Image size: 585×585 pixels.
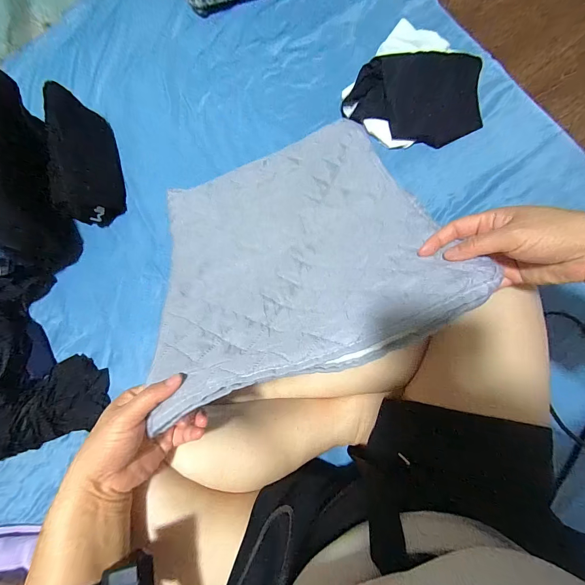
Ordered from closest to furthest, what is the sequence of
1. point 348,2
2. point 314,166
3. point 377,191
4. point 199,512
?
1. point 199,512
2. point 377,191
3. point 314,166
4. point 348,2

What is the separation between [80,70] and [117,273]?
0.41 m

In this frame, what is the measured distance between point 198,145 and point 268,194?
0.19m

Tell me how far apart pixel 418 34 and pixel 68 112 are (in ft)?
1.98

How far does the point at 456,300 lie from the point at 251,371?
195mm

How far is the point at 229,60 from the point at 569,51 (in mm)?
1032

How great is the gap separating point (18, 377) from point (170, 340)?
0.39 meters

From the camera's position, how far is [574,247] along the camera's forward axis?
0.24 metres

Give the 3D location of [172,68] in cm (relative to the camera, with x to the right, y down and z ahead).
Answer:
(-23.3, -43.4, 58.9)

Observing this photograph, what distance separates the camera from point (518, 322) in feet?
1.11

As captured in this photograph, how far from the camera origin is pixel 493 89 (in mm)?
508

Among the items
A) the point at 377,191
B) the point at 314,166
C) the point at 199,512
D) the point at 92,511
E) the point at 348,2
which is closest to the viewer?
the point at 92,511

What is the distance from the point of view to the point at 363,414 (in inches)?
17.38

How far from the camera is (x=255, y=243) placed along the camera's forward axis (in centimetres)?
45.4

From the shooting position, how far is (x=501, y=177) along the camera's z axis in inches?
19.25

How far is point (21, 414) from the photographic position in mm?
518

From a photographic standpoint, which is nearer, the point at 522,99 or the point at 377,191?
the point at 377,191

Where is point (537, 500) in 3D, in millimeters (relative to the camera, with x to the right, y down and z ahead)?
(272, 231, 338)

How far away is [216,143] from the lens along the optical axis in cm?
56.5

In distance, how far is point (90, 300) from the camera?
0.57 m

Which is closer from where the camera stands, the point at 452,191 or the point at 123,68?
the point at 452,191

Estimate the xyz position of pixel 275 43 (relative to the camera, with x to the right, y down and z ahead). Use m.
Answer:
(-0.032, -0.457, 0.559)

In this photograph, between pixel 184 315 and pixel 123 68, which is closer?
pixel 184 315
